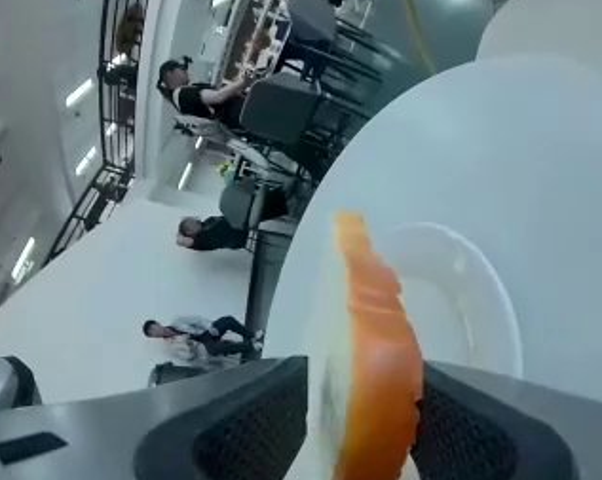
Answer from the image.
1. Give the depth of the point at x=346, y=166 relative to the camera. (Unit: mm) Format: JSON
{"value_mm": 292}
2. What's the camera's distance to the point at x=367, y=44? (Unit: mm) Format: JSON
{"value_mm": 1912}
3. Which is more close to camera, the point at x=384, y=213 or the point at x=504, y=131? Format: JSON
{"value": "point at x=504, y=131"}
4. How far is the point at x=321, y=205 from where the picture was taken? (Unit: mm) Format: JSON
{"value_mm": 334}
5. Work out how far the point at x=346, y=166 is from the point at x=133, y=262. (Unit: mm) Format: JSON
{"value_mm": 3596}
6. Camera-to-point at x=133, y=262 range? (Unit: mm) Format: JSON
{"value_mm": 3240}
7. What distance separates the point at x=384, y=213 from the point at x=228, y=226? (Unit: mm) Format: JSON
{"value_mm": 2895}
